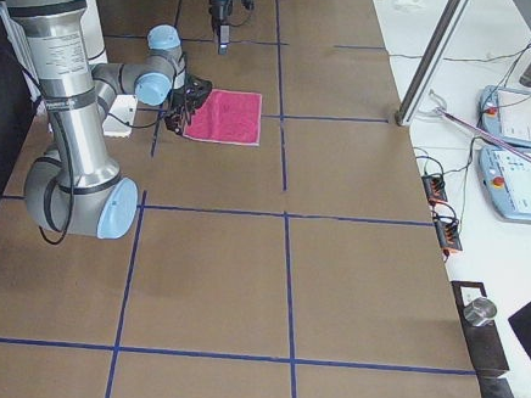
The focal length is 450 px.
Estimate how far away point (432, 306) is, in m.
1.084
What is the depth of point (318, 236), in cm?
119.6
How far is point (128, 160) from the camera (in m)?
1.351
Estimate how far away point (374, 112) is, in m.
1.486
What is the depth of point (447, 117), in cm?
161.7
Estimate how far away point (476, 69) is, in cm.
178.2
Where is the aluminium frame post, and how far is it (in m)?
(442, 43), 1.193 m
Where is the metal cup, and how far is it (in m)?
(479, 312), 1.086 m
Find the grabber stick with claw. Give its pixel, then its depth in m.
(443, 112), 1.628 m
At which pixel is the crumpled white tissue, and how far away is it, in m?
(411, 3), 2.032 m
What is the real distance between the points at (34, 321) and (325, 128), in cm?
103.1
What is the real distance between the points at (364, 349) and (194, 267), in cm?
44.5
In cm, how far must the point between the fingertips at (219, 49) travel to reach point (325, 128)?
43.4
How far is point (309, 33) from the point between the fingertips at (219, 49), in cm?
47.3
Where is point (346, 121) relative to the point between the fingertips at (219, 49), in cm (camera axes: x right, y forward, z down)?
40.9, -2.6, 24.3
